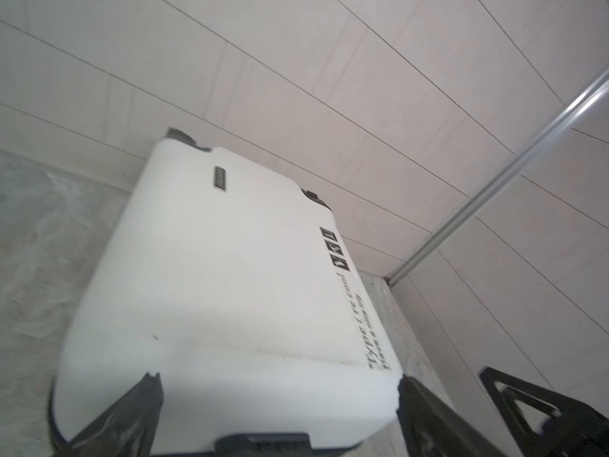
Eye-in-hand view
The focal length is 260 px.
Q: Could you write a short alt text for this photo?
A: A tilted wrist-camera view of a white, rounded box-like item with black fittings, set against panelled walls.
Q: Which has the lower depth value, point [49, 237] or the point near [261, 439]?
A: I'd say the point near [261, 439].
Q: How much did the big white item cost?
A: The photo doesn't show its price, so I can't tell.
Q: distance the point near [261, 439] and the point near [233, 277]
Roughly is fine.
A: That's roughly 12 centimeters.
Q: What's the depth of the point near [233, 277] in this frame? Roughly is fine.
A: The camera is 21 centimeters from the point near [233, 277].
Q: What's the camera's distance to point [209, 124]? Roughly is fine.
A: Its depth is about 50 centimeters.
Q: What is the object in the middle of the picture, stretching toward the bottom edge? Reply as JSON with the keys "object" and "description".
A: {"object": "box-like container or case", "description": "white with rounded corners, black fittings and dark printed text"}
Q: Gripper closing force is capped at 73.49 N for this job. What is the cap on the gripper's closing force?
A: 73.49 N
